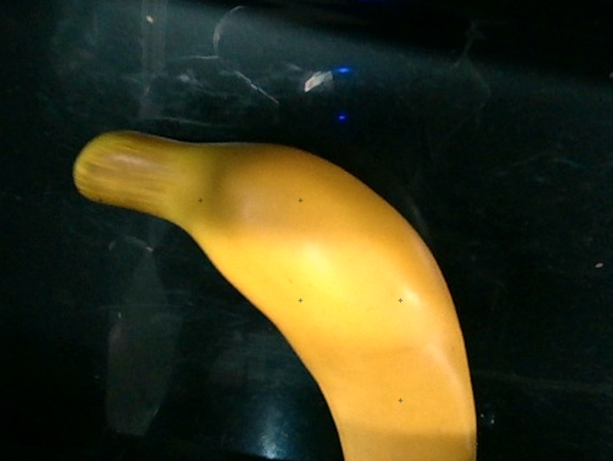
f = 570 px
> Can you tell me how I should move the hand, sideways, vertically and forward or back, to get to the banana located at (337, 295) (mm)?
The fingertips need to go 10 mm to the right, 56 mm up and 46 mm back.
